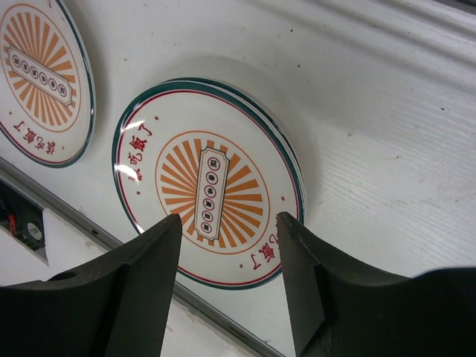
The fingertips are 9.0 centimetres off the work surface.
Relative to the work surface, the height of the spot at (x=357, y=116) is 0.0 centimetres.
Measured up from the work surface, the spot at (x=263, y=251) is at 1.9 centimetres.
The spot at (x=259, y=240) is 1.6 centimetres above the work surface.
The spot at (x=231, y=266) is 2.0 centimetres above the work surface.
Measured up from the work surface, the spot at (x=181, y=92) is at 2.3 centimetres.
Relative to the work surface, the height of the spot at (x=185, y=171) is 1.5 centimetres.
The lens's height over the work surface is 20.2 centimetres.
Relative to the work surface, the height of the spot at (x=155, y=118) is 1.9 centimetres.
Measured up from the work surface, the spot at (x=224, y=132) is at 1.5 centimetres.
